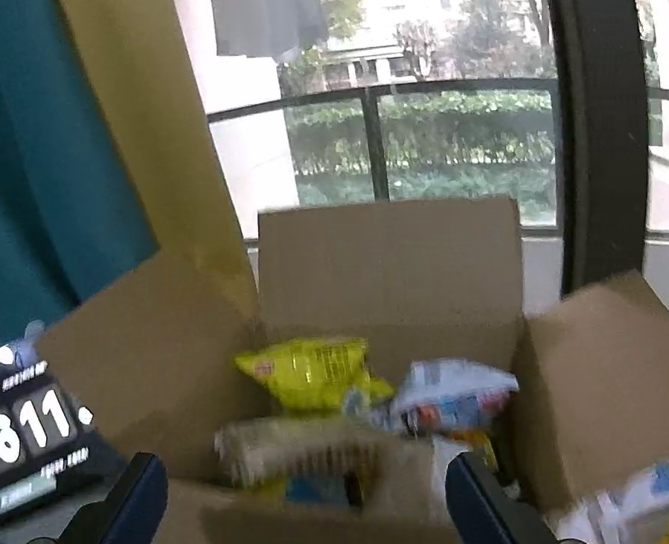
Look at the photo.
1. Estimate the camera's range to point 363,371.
41.0 centimeters
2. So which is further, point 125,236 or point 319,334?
point 319,334
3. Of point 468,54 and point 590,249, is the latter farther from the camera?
nope
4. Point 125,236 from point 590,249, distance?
42.1 centimeters
